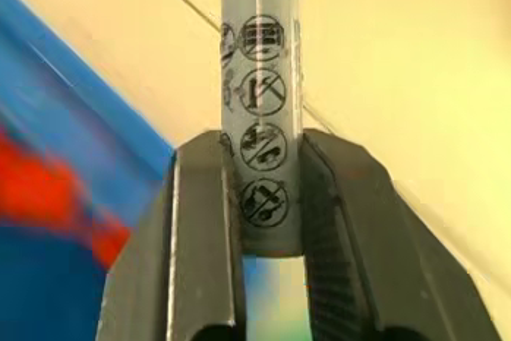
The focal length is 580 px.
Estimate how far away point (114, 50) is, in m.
0.26
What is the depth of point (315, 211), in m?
0.08
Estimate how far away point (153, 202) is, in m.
0.08
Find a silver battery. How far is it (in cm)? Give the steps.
Location: (259, 50)
Opposite edges: (223, 113), (300, 111)
Size in the image = √((300 − 223)² + (113 − 111)²) = 77 px
Physical size ≈ 1.3 cm
Distance = focal length × physical size ÷ size in the image = 580 × 1.3 ÷ 77 = 9.8 cm
